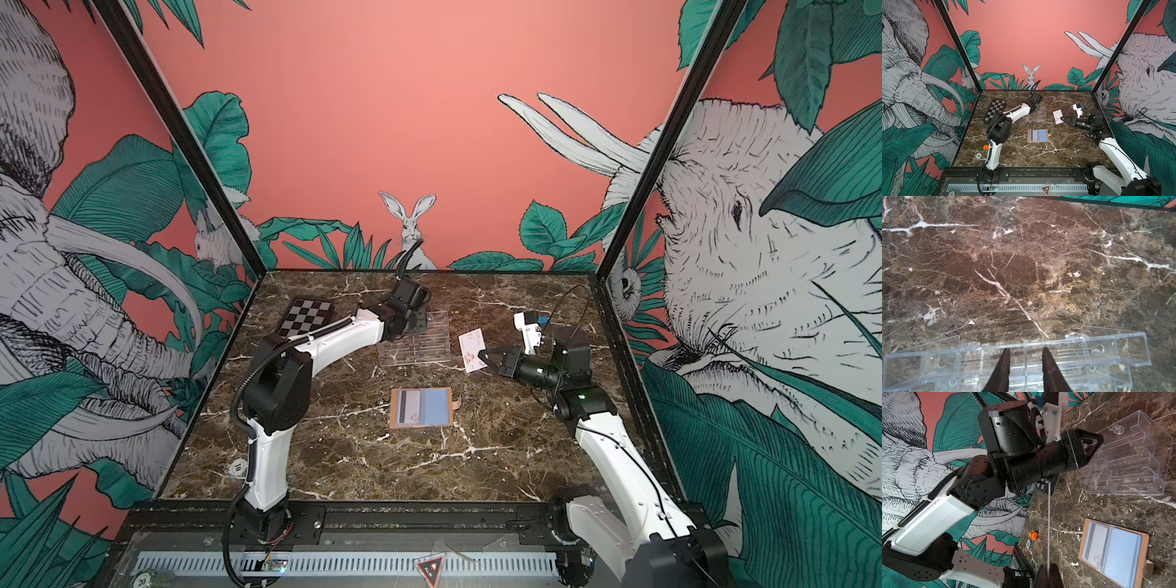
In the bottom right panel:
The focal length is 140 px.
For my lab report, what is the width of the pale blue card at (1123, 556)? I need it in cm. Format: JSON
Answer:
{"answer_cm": 6.4}
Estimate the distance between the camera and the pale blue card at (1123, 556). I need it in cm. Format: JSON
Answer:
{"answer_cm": 27.9}
